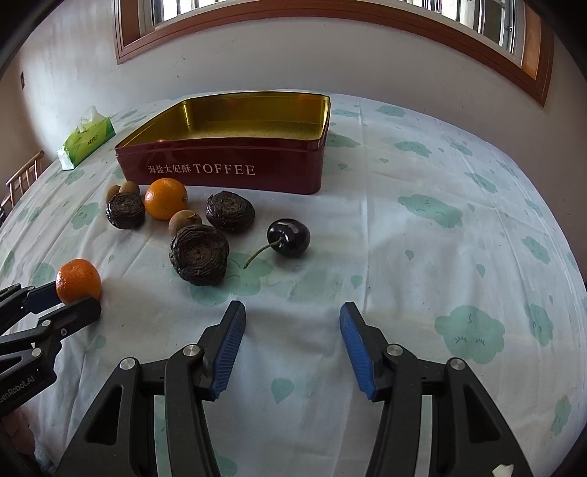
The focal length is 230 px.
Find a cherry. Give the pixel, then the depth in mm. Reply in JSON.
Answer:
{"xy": [289, 237], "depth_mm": 139}

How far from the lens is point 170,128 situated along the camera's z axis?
0.901ft

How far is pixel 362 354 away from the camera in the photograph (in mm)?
79

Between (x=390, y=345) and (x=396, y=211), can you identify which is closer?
(x=390, y=345)

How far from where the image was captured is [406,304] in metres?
0.129

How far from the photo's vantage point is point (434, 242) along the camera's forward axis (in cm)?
16.2

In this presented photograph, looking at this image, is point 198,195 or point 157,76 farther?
point 157,76

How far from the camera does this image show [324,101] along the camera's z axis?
263mm

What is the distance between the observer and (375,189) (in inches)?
7.93

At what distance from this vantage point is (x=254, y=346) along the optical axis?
114mm

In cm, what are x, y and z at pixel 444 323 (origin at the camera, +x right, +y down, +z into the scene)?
(10.0, 4.9, 11.9)

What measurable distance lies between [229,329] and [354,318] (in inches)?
2.27

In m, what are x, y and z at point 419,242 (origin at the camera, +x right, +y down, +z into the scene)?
(0.101, -0.006, 0.161)

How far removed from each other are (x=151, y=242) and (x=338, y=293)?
0.489ft

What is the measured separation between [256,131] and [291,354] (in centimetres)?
28.1

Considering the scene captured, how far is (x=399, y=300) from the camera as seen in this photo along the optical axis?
5.15 inches

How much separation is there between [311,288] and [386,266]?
0.182 ft

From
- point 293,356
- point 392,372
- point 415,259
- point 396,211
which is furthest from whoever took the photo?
point 396,211
